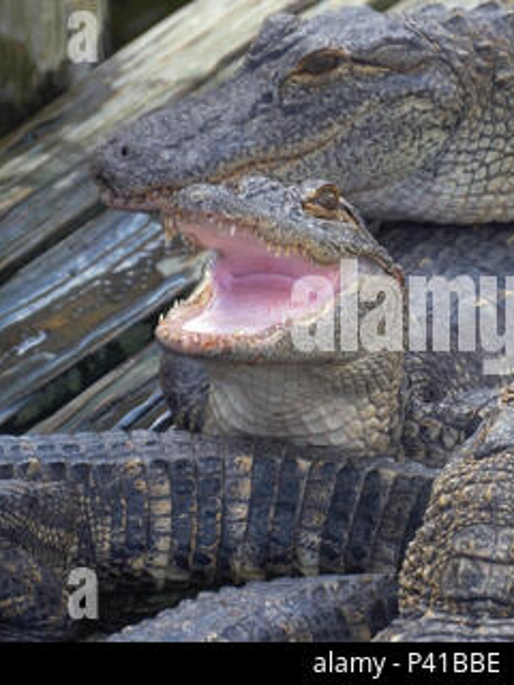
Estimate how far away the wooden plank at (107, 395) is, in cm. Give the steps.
Endpoints: (31, 432), (156, 345)
True size ~ 40.1 cm
Size in pixels = sqrt((156 - 31)**2 + (432 - 345)**2) = 152 px
Focal length ~ 1590 px
Distance = focal length * true size / size in pixels = 1590 * 40.1 / 152 = 419.5 cm
